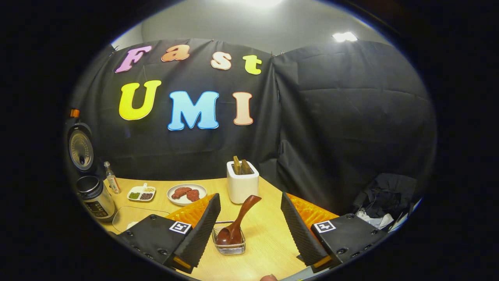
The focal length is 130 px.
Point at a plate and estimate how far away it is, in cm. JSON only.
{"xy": [182, 201], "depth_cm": 45.2}
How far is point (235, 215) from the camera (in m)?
0.419
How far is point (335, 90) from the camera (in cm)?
71.7
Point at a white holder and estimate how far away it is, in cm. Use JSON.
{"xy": [241, 182], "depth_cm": 47.1}
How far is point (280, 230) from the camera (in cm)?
31.9
